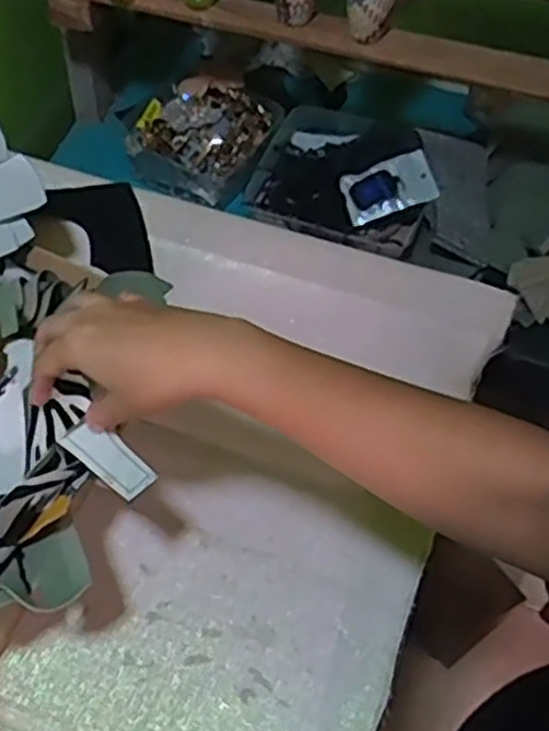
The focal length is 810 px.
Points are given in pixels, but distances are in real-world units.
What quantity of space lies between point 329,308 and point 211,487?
0.22 meters

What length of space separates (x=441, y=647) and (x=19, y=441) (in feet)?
3.34

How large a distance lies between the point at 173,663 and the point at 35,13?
2.533 feet

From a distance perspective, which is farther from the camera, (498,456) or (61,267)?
(61,267)

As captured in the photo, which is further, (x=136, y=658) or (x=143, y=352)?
(x=136, y=658)

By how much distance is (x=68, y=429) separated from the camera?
498 millimetres

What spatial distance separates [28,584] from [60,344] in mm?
162

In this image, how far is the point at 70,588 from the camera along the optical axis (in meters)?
0.48

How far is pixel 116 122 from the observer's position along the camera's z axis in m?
1.09

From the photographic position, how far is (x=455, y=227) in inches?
36.99

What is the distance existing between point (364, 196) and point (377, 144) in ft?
0.30

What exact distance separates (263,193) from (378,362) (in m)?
0.29

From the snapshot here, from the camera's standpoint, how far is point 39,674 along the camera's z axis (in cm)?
57.1

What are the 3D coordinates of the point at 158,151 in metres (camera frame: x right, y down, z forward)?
(-0.146, -0.264, 0.992)

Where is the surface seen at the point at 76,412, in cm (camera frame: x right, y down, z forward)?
(-12.6, 3.0, 49.8)

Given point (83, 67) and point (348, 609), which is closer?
point (348, 609)

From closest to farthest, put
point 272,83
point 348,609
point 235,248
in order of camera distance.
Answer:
point 348,609
point 235,248
point 272,83

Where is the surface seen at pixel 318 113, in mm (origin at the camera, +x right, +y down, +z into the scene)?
(52, -316, 1034)

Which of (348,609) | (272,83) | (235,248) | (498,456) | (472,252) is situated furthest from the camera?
(272,83)

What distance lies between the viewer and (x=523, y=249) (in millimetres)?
995

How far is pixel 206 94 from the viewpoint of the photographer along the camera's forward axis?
3.361 ft

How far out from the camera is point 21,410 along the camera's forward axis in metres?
0.50

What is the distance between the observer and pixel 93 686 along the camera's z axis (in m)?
0.57
